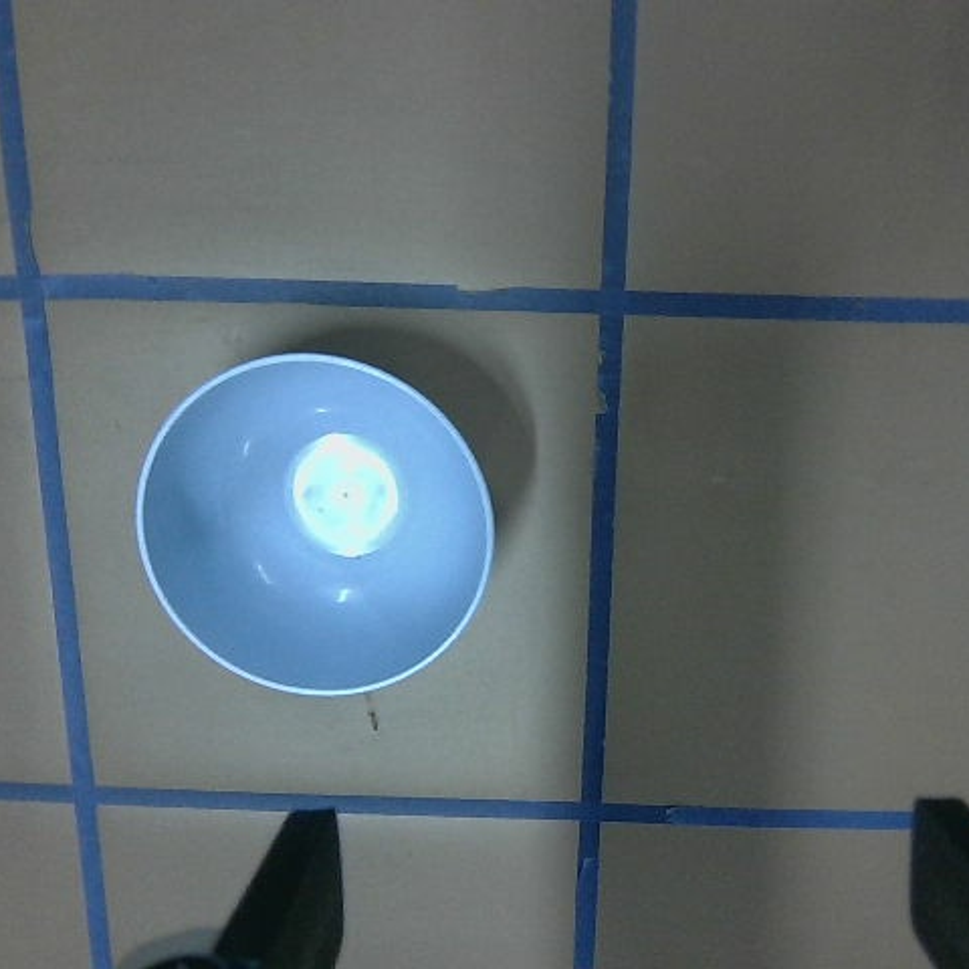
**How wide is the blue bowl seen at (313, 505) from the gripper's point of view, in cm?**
The blue bowl seen at (313, 505): about 13.5 centimeters.

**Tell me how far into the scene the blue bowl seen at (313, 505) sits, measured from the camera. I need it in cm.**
About 40.8 centimeters from the camera.

